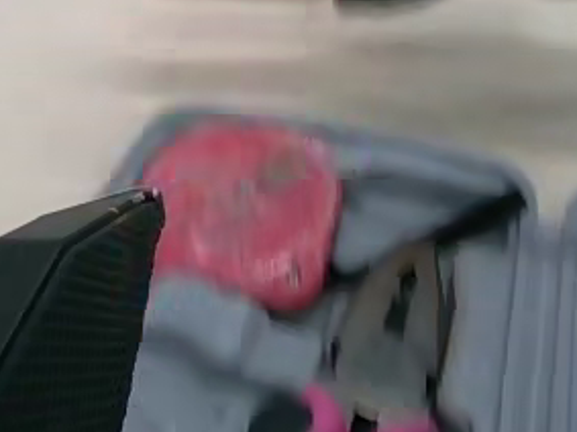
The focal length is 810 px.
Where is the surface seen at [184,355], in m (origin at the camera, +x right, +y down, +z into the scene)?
(-0.025, 0.034, 0.203)

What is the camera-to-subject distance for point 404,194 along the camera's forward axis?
23.6 centimetres

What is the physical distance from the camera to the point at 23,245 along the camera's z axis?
7.7cm

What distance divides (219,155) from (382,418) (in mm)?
97

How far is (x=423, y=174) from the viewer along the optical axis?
0.795ft

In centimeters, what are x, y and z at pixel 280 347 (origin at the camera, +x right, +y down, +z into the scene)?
(-0.2, 3.2, 20.2)

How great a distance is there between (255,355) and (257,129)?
78mm

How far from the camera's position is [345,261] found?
223 mm

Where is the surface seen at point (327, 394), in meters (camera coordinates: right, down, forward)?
(0.009, 0.041, 0.191)

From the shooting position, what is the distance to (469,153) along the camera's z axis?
0.256 m

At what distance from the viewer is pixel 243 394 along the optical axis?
19.3 cm

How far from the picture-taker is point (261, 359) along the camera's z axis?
200 millimetres

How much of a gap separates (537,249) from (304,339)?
2.78 inches

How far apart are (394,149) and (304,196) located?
0.040 meters

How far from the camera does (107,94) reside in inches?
11.91

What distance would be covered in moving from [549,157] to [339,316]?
9.9 cm

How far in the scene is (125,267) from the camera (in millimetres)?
91

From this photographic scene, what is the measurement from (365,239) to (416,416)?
0.193 ft
